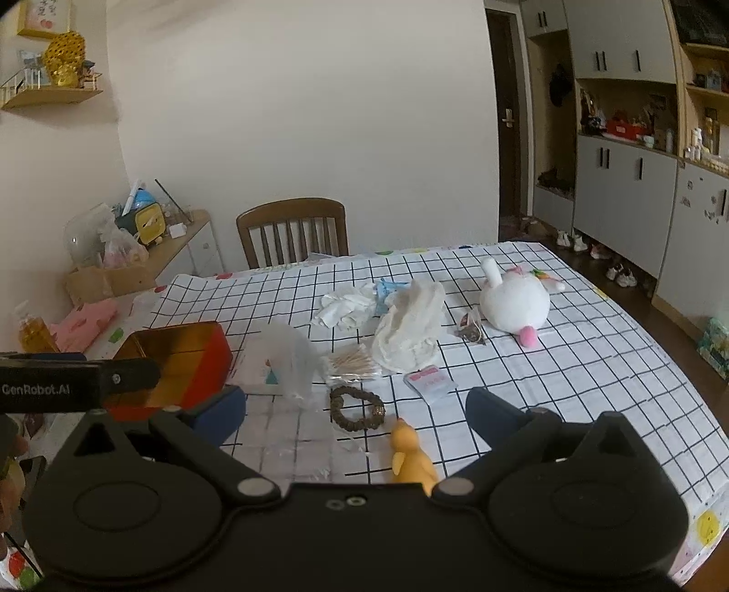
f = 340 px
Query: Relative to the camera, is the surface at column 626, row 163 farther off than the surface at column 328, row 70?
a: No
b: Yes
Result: b
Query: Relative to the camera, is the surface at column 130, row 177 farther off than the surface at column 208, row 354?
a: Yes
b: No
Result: a
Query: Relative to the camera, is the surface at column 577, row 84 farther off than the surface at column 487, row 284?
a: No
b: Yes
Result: b
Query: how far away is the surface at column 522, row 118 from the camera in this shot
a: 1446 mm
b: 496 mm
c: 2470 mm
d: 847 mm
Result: c
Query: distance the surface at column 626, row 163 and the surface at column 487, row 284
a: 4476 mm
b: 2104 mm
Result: b
